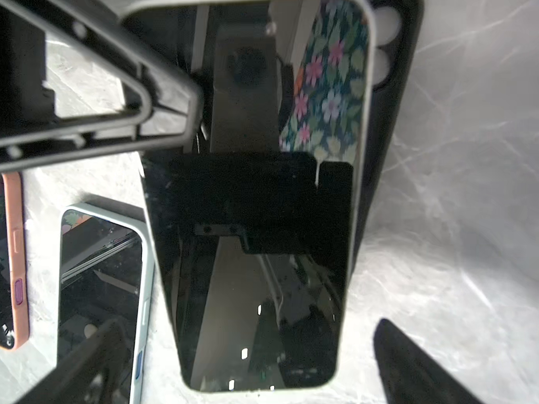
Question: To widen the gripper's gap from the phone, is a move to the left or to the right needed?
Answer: right

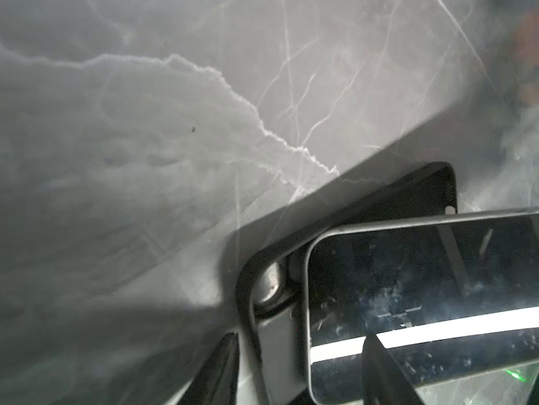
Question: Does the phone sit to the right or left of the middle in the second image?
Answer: right

